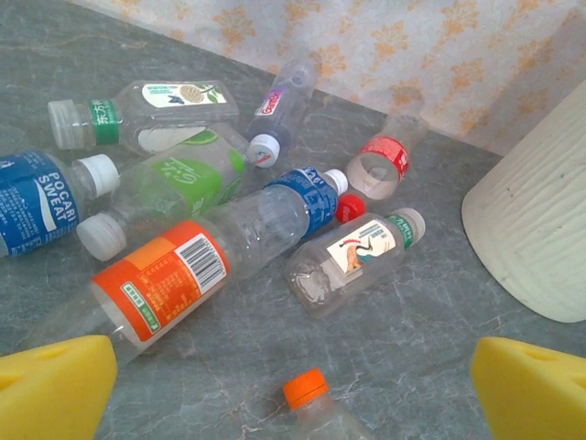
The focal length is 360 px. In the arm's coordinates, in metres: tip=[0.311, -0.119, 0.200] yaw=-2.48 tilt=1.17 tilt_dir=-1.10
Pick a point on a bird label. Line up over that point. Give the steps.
Bird label: pixel (352, 258)
Going straight down, the gripper lands: below the picture
Offset right in the picture ≈ 0.108 m
Offset up in the picture ≈ 0.132 m
Picture right, in the arm's axes = (cos(yaw), sin(yaw)) = (cos(-2.48), sin(-2.48)) = (-0.789, -0.614)
Picture up, in the arm's axes = (-sin(yaw), cos(yaw)) = (0.614, -0.789)
Move = offset right × picture right + offset up × picture up = 0.108 × (-0.789, -0.614) + 0.132 × (0.614, -0.789) = (-0.004, -0.170) m
Goal = tip + move = (0.311, -0.119) + (-0.004, -0.170) = (0.307, -0.289) m
Distance to move = √((-0.004)² + (-0.170)²) = 0.170 m
Lined up already (within 0.02 m)? 0.170 ≥ 0.02, so no
